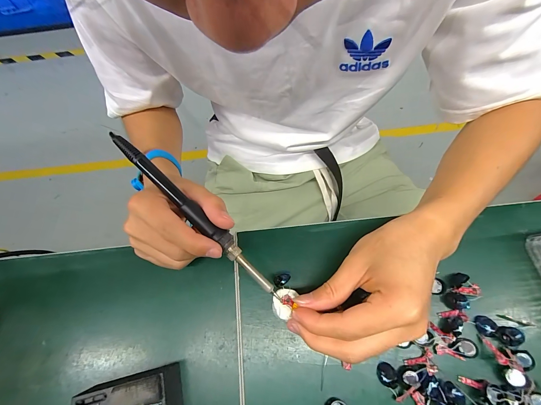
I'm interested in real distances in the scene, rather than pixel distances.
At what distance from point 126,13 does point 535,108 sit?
1.417ft

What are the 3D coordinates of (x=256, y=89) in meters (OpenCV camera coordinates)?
(-0.017, -0.146, 0.336)

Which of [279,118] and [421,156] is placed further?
[421,156]

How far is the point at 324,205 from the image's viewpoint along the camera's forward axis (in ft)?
1.632

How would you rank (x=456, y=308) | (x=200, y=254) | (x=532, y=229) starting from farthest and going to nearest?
(x=532, y=229) > (x=456, y=308) > (x=200, y=254)

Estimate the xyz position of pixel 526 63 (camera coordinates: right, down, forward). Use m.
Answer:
(0.250, -0.137, 0.254)

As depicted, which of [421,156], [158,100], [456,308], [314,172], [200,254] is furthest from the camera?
[421,156]

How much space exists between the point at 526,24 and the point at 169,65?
0.362 meters

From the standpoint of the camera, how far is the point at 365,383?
22.8 centimetres

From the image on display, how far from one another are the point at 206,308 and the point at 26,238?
163.4 cm

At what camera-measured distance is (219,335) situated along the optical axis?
0.816 feet

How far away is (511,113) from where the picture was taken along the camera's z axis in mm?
278

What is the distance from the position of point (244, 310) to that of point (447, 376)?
188mm

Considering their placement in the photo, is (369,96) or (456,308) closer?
(456,308)

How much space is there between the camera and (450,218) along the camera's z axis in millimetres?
218

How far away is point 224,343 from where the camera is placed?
0.246 metres

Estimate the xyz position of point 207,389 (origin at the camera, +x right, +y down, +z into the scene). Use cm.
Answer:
(-5.6, 16.8, 23.4)

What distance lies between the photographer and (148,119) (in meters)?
0.379

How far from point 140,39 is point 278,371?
1.204ft

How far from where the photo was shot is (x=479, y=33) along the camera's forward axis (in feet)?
0.770

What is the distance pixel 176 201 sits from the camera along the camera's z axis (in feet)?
0.758

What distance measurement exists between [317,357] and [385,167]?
1.341 feet

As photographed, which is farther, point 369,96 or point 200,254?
point 369,96
